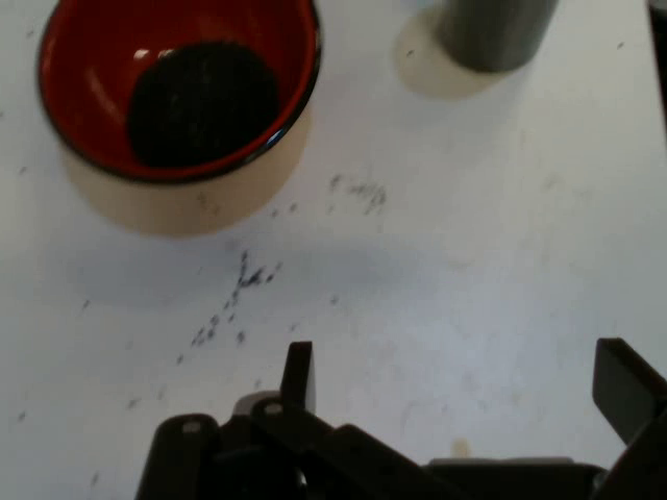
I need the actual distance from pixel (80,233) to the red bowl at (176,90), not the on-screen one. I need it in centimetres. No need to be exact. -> 11 centimetres
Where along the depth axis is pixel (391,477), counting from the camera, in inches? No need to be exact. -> 4 inches
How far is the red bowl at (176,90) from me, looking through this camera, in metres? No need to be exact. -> 0.40 metres
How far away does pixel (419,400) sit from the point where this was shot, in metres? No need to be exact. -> 0.33 metres
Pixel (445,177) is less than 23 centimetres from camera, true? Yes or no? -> No
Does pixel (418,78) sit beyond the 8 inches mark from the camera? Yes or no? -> Yes
